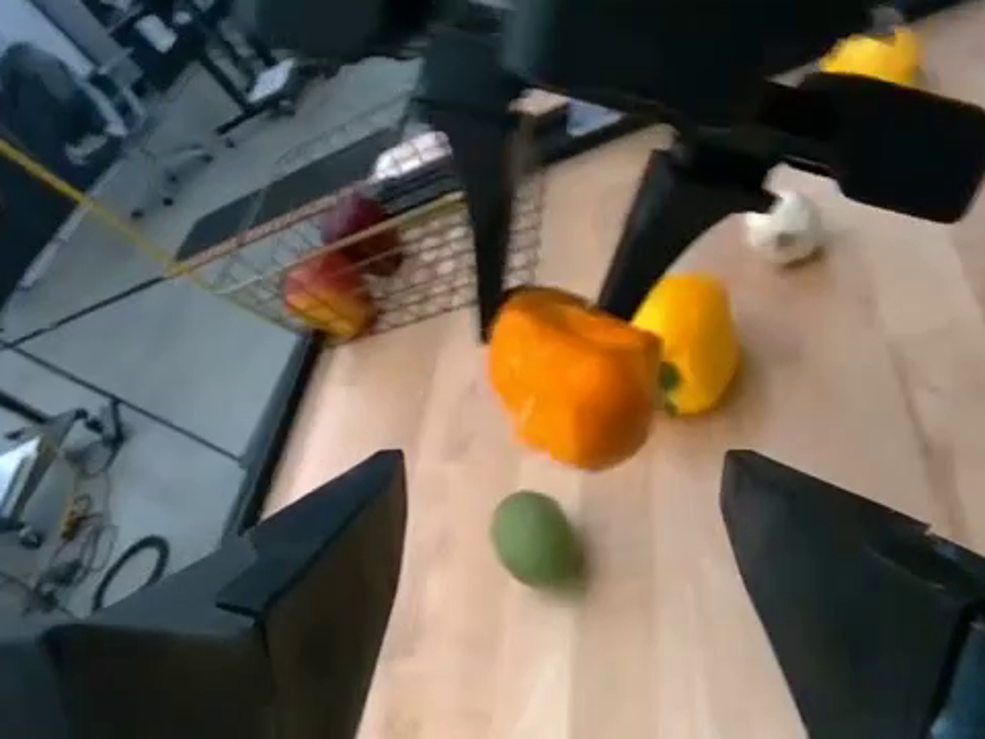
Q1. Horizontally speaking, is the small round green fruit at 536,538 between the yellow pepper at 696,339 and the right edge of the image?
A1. No

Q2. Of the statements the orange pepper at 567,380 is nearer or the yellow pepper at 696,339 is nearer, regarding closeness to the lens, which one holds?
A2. The orange pepper is nearer

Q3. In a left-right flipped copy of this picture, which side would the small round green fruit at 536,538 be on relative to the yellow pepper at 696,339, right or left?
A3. Right

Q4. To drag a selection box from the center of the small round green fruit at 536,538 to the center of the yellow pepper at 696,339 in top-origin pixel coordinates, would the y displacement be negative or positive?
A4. Negative

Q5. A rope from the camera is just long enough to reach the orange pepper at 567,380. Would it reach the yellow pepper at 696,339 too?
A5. No

